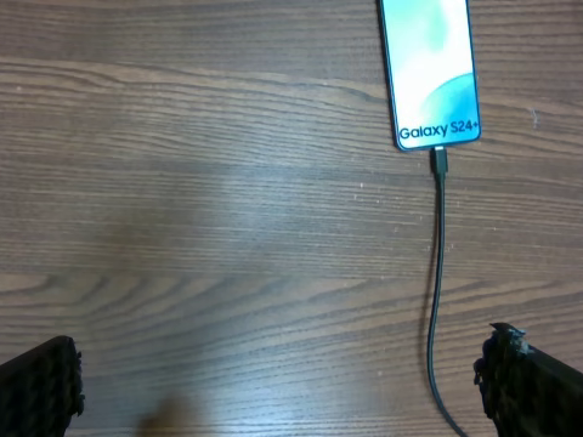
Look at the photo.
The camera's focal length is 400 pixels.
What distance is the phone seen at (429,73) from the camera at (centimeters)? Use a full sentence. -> The camera sees the phone seen at (429,73) at a depth of 33.1 cm.
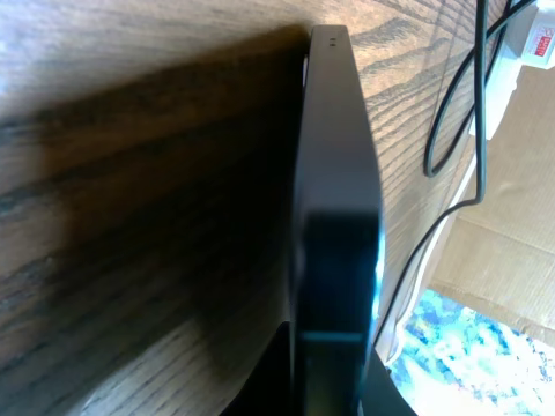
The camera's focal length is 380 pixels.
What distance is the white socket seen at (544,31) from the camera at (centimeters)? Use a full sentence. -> The camera sees the white socket seen at (544,31) at a depth of 29.9 cm.
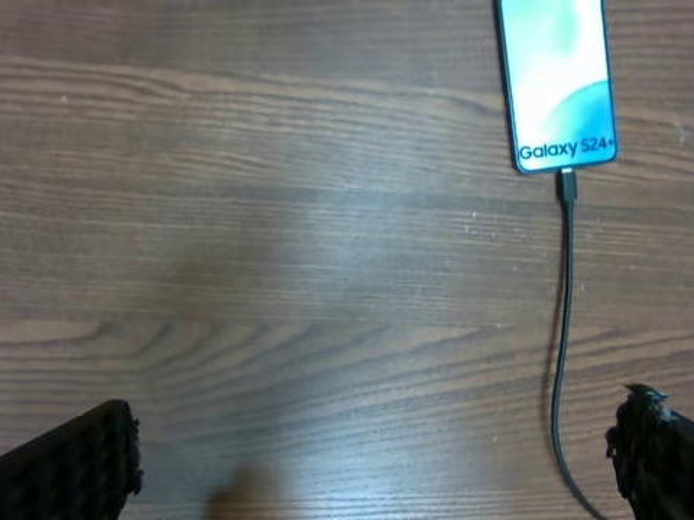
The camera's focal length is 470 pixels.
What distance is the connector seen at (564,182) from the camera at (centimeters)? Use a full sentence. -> The camera sees the connector seen at (564,182) at a depth of 32.3 cm.
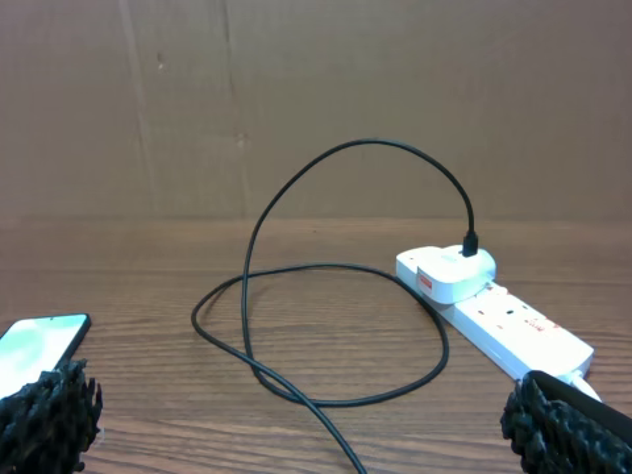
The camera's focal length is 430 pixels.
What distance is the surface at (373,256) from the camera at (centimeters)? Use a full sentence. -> The camera sees the surface at (373,256) at a depth of 52.7 cm.
